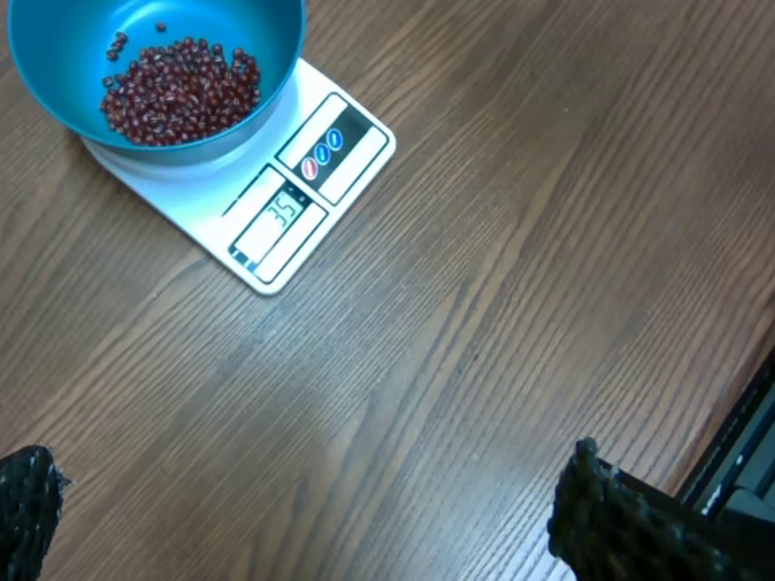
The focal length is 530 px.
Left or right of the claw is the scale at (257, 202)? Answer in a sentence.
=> Horizontally, the scale at (257, 202) is offset from the gripper to the left.
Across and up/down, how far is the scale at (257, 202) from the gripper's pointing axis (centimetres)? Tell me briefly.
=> It's 4.0 centimetres to the left and 3.2 centimetres down.
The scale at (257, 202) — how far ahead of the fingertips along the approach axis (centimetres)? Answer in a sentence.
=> The scale at (257, 202) lies ahead of the gripper tips, along the gripper axis, by 28.2 centimetres.
